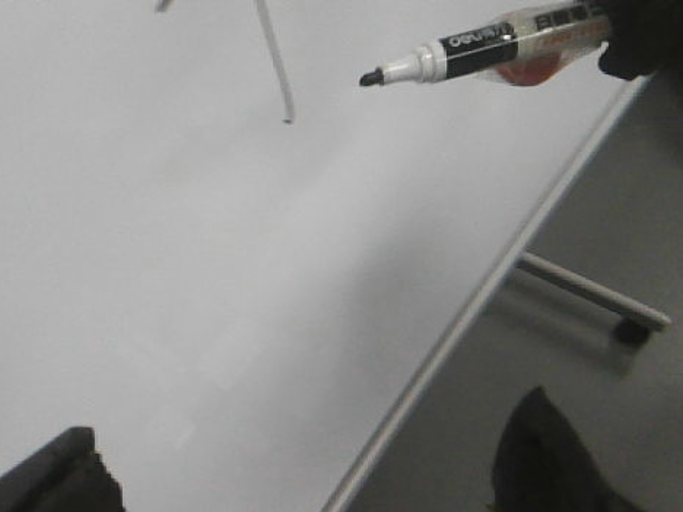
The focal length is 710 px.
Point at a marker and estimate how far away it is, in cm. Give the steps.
Location: (527, 44)
Edge pixels: (359, 81), (611, 30)
Apparent size = √((611 - 359)² + (81 - 30)²) = 257 px
Real size ≈ 10.0 cm
Depth = focal length × real size / apparent size = 710 × 10.0 / 257 = 27.6 cm
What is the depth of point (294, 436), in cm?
44.7
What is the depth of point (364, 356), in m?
0.475
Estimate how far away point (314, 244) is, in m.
0.434
